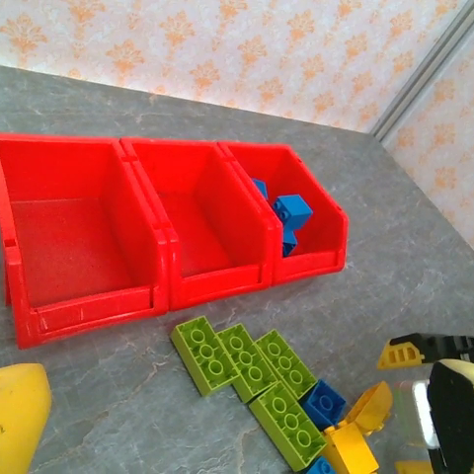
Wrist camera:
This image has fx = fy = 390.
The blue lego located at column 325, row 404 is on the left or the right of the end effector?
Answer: right
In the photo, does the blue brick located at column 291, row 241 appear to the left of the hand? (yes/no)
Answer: No
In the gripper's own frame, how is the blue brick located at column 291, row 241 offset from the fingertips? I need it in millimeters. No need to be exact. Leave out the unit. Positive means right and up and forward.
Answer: [67, -136, 353]
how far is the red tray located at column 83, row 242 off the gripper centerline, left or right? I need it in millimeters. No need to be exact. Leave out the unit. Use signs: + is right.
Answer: -153
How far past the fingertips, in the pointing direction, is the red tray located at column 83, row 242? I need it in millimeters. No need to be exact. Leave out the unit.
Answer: 275
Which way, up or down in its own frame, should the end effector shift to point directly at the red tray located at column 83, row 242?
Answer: down
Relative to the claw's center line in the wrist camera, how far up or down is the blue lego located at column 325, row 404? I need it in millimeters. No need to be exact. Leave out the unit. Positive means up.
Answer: -223
